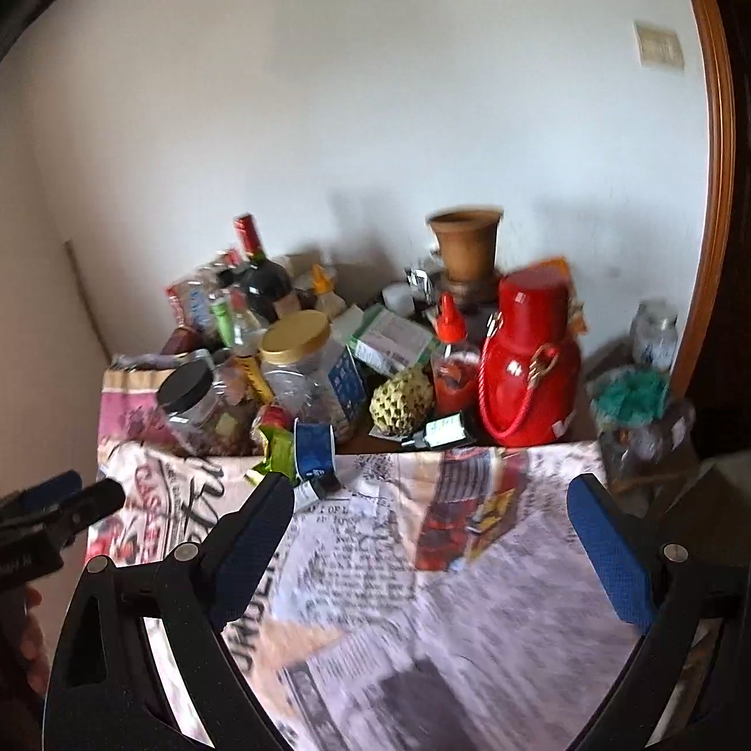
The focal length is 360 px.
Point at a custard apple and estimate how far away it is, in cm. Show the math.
Pixel: (401, 405)
Endpoints: (388, 380), (418, 427)
Span in pixels = √((418 − 388)² + (427 − 380)²) = 56 px
Real span ≈ 6.9 cm
Distance = focal length × real span / span in pixels = 360 × 6.9 / 56 = 44.4 cm
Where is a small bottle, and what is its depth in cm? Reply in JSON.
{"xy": [455, 361], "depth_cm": 40.3}
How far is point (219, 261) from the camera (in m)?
0.620
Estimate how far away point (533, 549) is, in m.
0.311
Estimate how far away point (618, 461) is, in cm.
61.7
